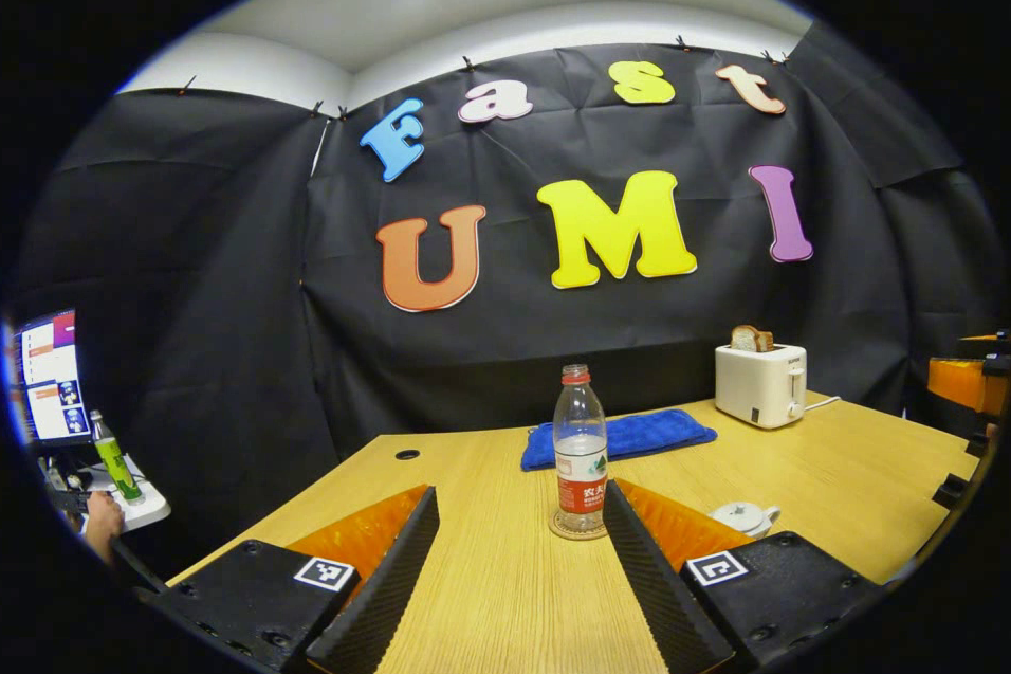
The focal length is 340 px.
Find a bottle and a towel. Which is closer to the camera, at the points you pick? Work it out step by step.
Bottle: pixel (581, 420), depth ≈ 32.2 cm
Towel: pixel (641, 434), depth ≈ 54.6 cm
Comparison: 32.2 < 54.6
Closer to the camera: bottle
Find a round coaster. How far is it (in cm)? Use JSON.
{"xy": [566, 534], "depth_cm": 32.1}
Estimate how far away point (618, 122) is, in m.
0.686
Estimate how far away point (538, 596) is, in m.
0.226
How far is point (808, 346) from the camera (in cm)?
62.4
